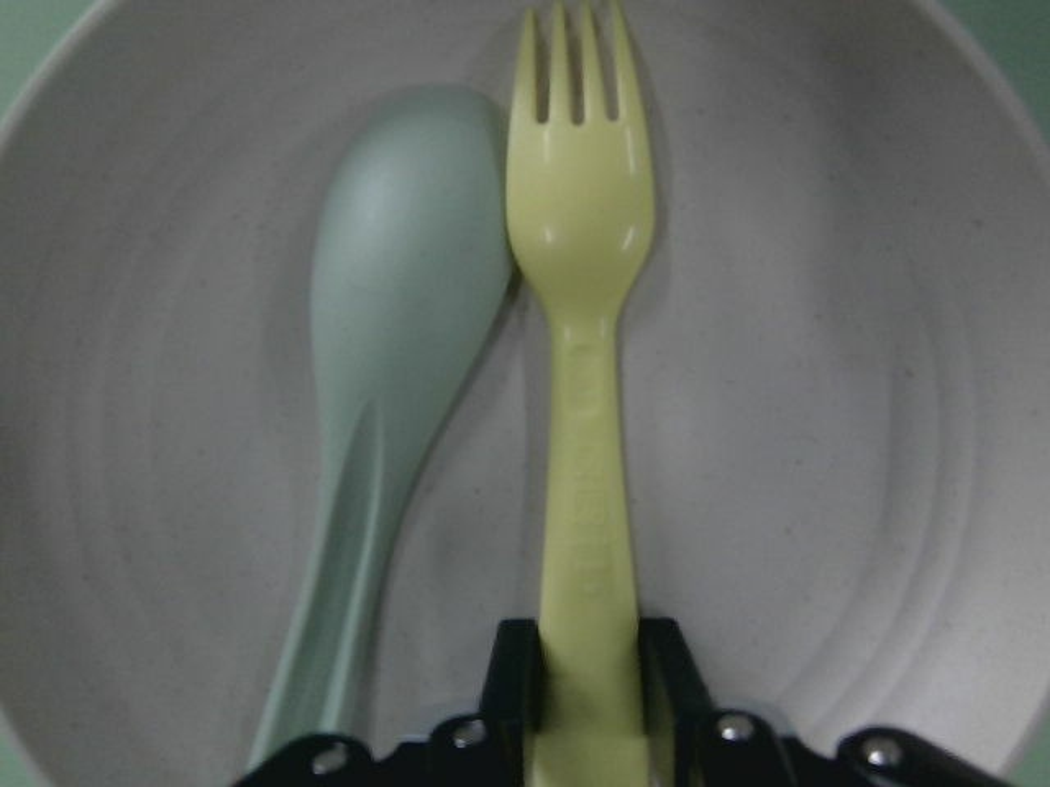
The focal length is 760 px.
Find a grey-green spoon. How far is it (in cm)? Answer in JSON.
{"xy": [410, 254], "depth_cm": 12.7}
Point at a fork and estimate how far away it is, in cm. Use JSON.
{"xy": [578, 156], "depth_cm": 13.5}
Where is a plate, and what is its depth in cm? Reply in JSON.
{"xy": [837, 320], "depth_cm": 14.5}
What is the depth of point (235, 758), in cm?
14.5
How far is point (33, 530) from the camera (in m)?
0.14
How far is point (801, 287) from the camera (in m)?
0.14
